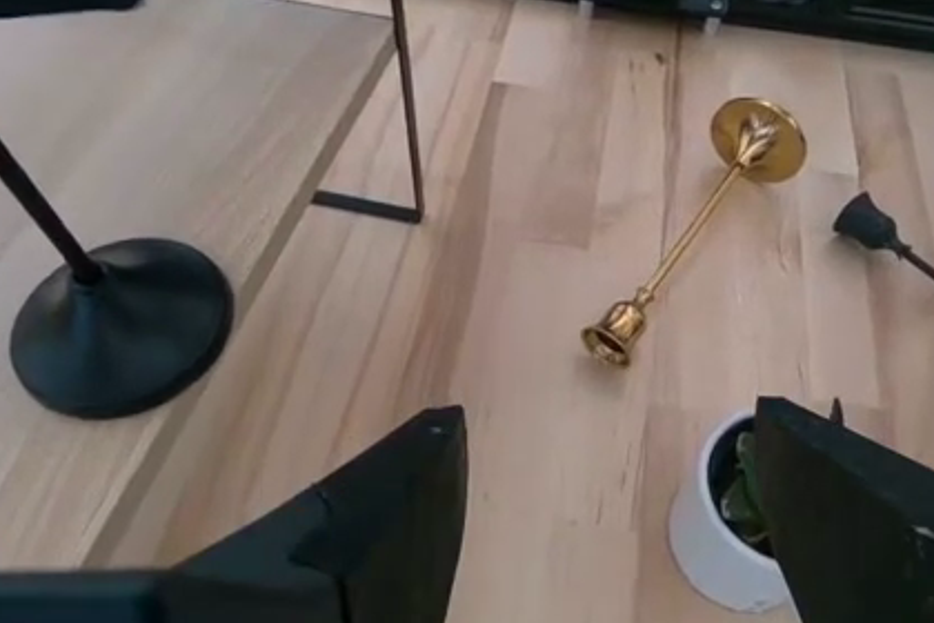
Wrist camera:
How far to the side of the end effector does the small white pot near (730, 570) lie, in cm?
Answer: The left/right gap between the gripper fingers and the small white pot near (730, 570) measures 6.7 cm right.
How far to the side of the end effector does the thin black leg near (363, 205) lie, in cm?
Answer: The left/right gap between the gripper fingers and the thin black leg near (363, 205) measures 13.4 cm left.
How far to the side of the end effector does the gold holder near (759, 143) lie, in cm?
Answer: The left/right gap between the gripper fingers and the gold holder near (759, 143) measures 12.5 cm right.
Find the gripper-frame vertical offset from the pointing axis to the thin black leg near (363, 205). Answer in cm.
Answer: For the arm to point straight at the thin black leg near (363, 205), its up/down shift in the gripper's own frame is 4.2 cm down.
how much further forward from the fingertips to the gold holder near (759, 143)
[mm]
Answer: In the gripper's forward direction, the gap from the tips to the gold holder near (759, 143) measures 383 mm.
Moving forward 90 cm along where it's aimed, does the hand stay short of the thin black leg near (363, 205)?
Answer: No.
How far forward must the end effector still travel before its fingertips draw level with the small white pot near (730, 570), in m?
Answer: Only counting the approach direction, the small white pot near (730, 570) is forward of the fingertip plane by 0.157 m.
